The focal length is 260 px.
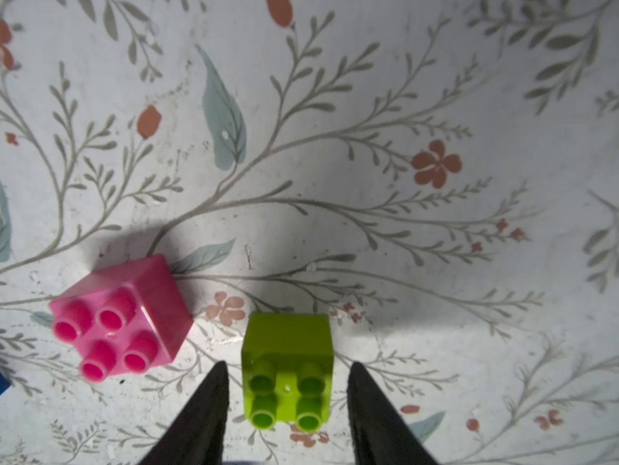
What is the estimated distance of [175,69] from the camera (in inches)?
2.93

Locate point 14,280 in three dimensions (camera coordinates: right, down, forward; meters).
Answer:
(-0.119, 0.018, 0.097)

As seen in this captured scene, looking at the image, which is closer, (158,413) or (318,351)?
(318,351)

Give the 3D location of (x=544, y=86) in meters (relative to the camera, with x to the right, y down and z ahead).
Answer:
(0.068, -0.040, 0.080)

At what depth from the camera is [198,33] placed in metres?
0.072

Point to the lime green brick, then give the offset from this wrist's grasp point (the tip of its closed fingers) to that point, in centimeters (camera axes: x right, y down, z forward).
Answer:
(287, 346), offset (-0.2, -1.2, -0.5)

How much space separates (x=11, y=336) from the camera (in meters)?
0.106

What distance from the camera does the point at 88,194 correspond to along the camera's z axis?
0.282 feet

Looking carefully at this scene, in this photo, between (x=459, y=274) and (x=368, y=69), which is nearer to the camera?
(x=368, y=69)

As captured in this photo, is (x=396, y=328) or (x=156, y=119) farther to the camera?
(x=396, y=328)

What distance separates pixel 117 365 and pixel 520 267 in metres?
0.148

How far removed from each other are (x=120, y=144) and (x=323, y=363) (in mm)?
96

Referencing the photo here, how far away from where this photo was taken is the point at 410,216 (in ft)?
0.303

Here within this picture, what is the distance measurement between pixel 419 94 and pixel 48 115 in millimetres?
117

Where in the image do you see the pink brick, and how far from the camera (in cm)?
(120,318), 7.5 cm

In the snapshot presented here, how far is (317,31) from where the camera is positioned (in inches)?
2.87

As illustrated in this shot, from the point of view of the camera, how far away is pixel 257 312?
4.11 inches

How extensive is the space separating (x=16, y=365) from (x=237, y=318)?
0.357 feet

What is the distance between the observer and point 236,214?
0.090 m
